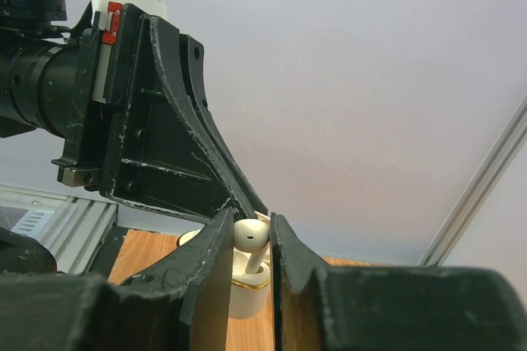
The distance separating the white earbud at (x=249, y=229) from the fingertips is 0.030 m.
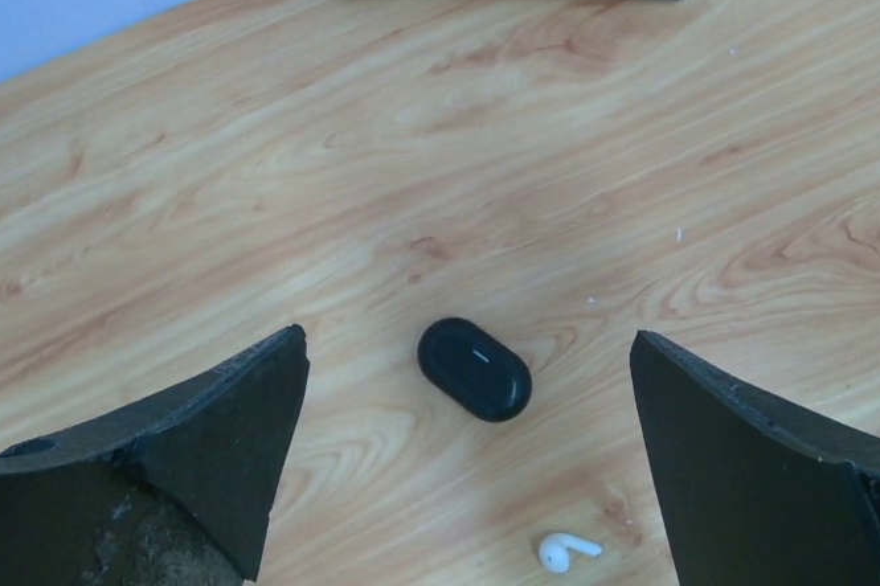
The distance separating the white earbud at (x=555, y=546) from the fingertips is 0.190 m.
